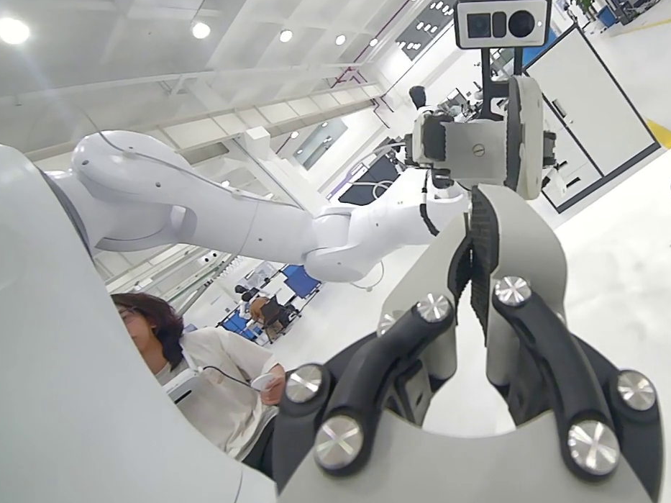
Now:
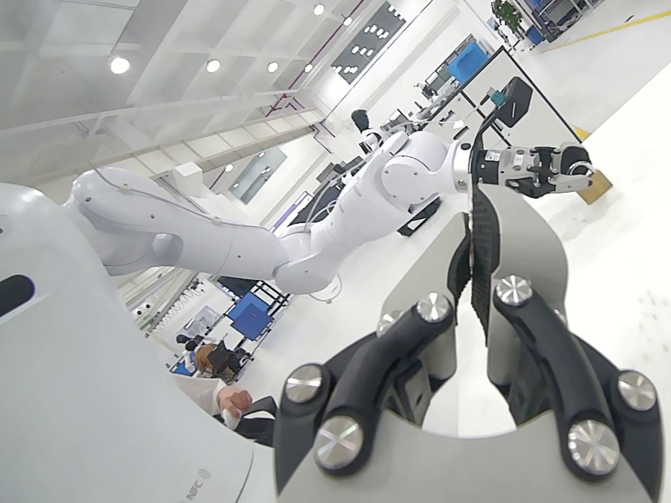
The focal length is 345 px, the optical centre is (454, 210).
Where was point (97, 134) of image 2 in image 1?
[179, 93]
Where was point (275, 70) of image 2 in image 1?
[342, 43]
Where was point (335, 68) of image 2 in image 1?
[399, 43]
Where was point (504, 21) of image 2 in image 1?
[575, 1]
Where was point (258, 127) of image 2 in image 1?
[323, 98]
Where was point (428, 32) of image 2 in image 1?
hidden
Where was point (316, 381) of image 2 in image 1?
on the gripper
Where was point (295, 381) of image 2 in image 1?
on the gripper
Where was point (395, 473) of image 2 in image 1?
on the gripper
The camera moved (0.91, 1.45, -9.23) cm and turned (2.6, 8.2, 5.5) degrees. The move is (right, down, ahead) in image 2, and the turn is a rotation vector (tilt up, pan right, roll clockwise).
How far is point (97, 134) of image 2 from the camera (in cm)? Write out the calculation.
Same point in image 1: (179, 93)
Lens distortion: too large to triangulate
Estimated depth ≈ 374.2 cm
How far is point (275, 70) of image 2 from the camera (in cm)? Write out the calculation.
Same point in image 1: (342, 43)
Lens distortion: too large to triangulate
Estimated depth ≈ 605.3 cm
